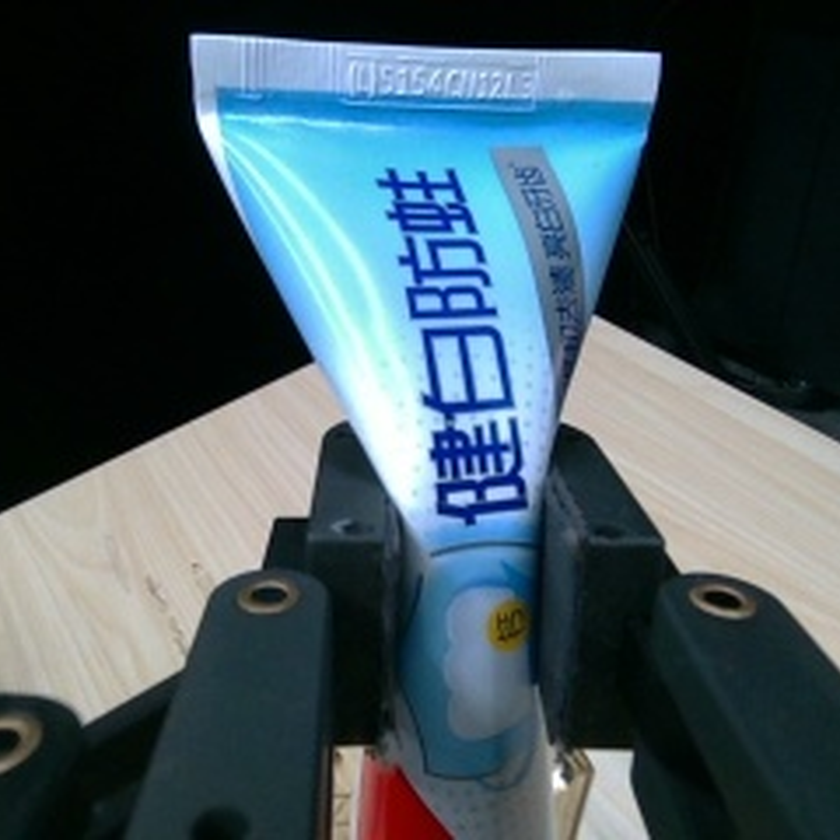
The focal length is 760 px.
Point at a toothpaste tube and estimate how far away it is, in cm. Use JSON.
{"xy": [425, 166], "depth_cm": 9.3}
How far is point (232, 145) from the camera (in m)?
0.093
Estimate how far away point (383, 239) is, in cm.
8.9
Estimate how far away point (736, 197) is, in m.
1.232
